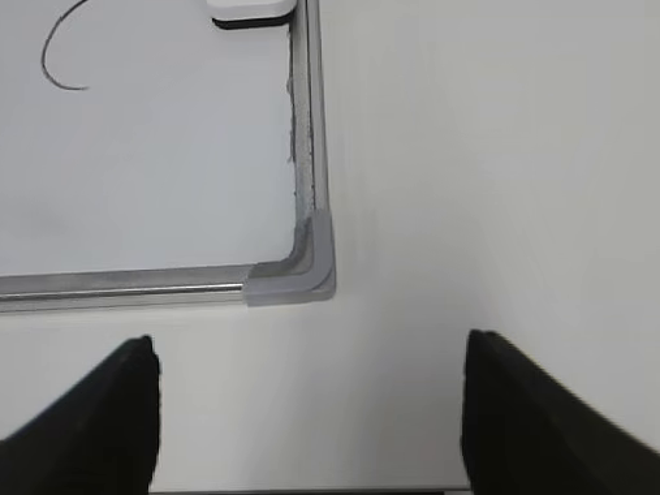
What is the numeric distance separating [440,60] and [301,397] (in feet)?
0.73

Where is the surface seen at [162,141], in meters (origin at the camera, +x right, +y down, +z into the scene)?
(-0.100, -0.063, 0.378)

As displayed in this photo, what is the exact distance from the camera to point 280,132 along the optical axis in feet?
1.22

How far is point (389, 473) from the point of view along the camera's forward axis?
0.30 m

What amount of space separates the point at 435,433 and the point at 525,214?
0.13 m

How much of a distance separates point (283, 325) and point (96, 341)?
9.7 cm

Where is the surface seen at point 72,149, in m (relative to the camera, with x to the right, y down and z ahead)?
(-0.154, -0.059, 0.379)

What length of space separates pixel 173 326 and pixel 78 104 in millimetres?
160

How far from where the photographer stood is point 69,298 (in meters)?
0.33

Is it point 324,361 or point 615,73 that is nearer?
point 324,361

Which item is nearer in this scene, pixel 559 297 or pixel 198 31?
pixel 559 297

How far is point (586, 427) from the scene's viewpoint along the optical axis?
8.6 cm

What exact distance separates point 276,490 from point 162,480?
5.4 centimetres

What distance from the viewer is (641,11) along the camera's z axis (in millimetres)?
409

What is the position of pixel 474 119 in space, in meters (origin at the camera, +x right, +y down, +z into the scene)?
(0.085, -0.076, 0.380)

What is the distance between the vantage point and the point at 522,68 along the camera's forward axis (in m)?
0.39

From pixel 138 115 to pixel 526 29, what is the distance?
0.25m

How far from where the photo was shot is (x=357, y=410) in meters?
0.31

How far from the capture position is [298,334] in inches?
12.90

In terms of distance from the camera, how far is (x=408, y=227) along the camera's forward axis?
351 mm
